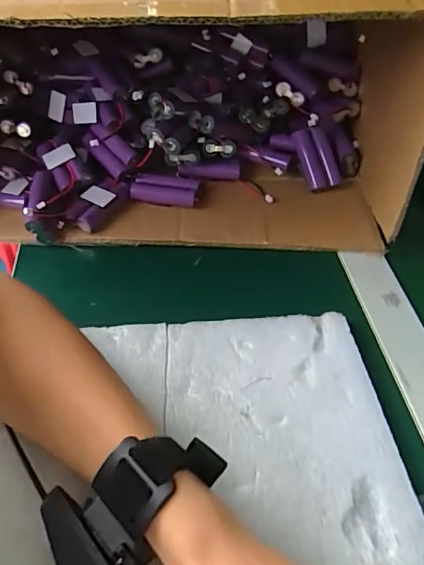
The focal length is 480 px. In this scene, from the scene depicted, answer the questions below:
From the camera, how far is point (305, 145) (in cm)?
50.7

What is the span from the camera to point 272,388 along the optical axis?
1.151ft

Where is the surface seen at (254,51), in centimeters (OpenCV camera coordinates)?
(4.8, -25.8, 50.9)

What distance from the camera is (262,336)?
38.0 cm

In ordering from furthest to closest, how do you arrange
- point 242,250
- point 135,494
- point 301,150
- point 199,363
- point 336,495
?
1. point 301,150
2. point 242,250
3. point 199,363
4. point 336,495
5. point 135,494

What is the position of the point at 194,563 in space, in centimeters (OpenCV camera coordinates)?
(-0.8, 11.7, 22.2)

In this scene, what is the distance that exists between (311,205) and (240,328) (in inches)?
6.79

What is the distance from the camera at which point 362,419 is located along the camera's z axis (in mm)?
342

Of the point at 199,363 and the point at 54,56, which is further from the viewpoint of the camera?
the point at 54,56

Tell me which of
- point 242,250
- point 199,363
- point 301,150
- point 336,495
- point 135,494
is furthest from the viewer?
point 301,150

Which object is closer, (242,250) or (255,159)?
(242,250)

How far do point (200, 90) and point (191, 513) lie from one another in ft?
1.34

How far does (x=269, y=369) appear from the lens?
14.16 inches

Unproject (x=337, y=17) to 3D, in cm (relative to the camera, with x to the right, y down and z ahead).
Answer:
(8.2, -17.3, 29.8)

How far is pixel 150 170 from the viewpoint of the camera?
48.0cm

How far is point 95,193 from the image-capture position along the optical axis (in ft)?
1.49

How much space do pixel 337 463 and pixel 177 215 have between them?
25.2 centimetres

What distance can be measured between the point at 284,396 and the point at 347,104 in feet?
1.05

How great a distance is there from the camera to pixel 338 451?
1.064ft

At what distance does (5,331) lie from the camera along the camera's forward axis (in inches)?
11.48

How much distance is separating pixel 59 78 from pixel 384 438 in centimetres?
44.9

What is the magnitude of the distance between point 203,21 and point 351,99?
0.27 meters

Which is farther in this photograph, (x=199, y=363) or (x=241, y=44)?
(x=241, y=44)
